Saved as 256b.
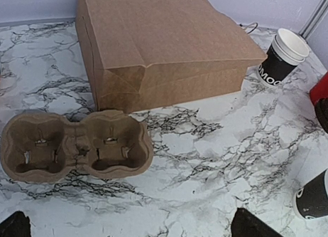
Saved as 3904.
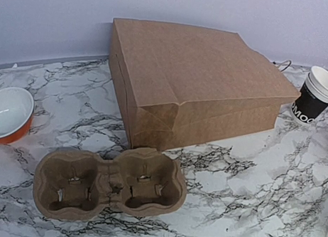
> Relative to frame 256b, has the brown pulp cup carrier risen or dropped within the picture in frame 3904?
dropped
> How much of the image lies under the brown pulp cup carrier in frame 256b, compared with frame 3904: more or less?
more
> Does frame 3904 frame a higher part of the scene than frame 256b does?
yes
